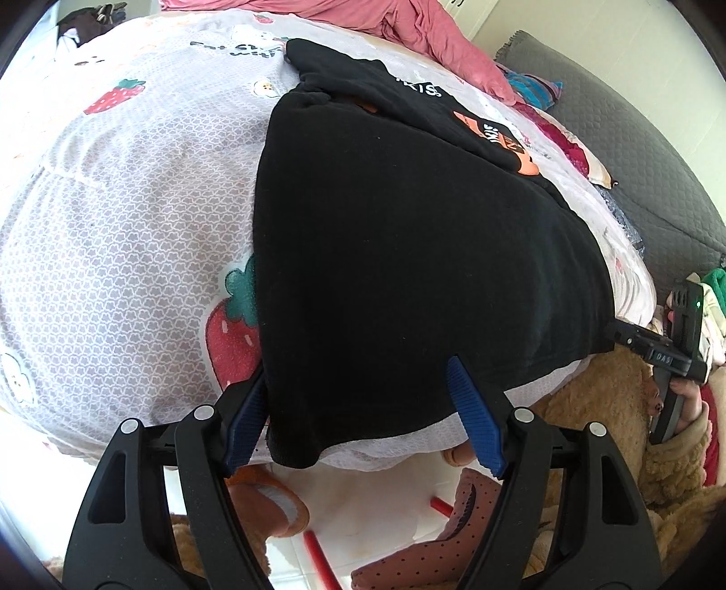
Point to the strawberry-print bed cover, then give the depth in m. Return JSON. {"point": [127, 218], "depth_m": 0.08}
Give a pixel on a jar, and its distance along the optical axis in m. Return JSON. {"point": null, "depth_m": null}
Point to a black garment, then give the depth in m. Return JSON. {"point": [408, 253], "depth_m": 0.13}
